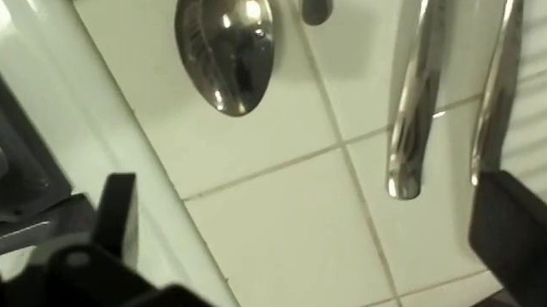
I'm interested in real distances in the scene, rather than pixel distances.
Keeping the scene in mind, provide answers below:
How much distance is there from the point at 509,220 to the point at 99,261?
0.305 ft

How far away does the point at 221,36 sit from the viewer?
0.232 meters

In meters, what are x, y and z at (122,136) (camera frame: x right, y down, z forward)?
(-0.069, -0.008, 0.279)

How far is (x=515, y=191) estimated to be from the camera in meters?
0.150

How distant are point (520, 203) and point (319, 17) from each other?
0.130 meters

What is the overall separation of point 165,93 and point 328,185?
0.306 ft

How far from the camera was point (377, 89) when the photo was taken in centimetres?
27.9

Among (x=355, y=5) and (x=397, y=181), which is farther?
(x=397, y=181)

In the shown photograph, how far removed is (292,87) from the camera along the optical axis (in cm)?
27.3

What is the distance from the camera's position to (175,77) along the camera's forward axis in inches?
10.30

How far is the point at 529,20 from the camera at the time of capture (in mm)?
271

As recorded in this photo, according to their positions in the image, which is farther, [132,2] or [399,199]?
[399,199]

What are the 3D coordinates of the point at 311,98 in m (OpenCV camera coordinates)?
(0.016, -0.024, 0.278)

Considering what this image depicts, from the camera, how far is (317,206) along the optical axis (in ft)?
1.035

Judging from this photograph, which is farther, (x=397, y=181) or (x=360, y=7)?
(x=397, y=181)

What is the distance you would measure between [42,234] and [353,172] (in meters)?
0.155

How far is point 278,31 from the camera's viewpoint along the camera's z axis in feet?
0.838

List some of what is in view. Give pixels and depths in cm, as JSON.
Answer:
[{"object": "spoon", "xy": [225, 31], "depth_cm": 23.2}]
